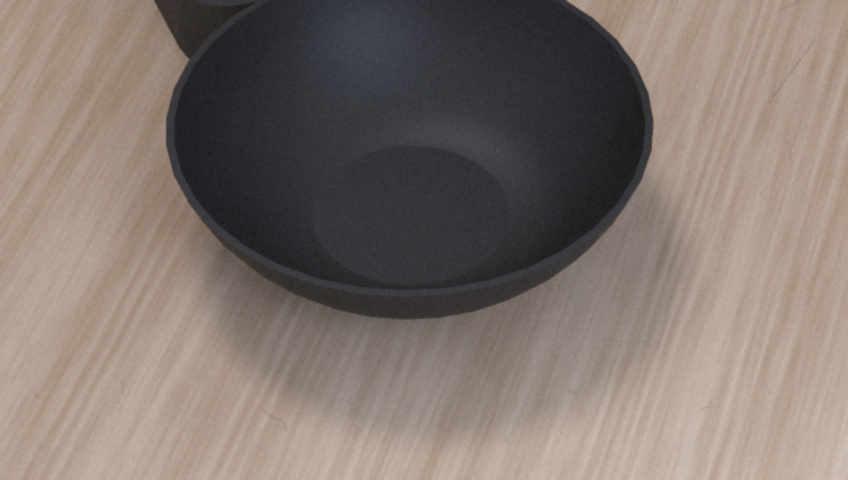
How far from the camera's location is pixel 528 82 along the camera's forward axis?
1.02 m

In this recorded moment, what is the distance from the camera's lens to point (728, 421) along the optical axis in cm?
93.6

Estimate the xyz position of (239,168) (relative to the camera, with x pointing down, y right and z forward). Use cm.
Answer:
(-2.6, -6.8, 99.9)

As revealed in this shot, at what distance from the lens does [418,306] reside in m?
0.92

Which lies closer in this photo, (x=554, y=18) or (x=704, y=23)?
(x=554, y=18)

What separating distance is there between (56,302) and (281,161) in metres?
0.10

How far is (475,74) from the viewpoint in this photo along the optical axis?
103.3 cm

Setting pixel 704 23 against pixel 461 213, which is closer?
pixel 461 213

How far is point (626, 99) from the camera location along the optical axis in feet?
3.24

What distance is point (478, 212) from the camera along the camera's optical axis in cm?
100.3

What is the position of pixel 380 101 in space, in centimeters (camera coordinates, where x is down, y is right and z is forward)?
(-5.3, -1.7, 103.5)

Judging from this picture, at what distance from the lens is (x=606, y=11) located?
3.571 ft

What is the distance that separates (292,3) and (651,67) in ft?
0.48

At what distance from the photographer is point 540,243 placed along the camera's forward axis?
98.5cm

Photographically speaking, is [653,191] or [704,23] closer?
[653,191]

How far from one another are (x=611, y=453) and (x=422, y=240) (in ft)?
0.39

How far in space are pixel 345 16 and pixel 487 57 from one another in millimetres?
56
